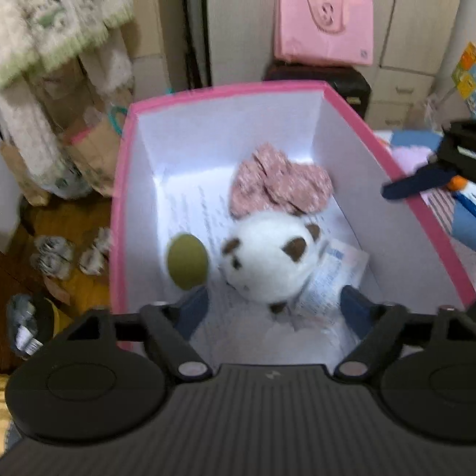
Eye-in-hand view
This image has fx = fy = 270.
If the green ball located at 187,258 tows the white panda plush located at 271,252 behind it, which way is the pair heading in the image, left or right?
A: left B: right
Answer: A
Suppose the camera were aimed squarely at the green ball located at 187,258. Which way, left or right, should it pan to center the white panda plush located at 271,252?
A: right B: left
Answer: A
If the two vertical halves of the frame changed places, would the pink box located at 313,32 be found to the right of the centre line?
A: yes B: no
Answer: B
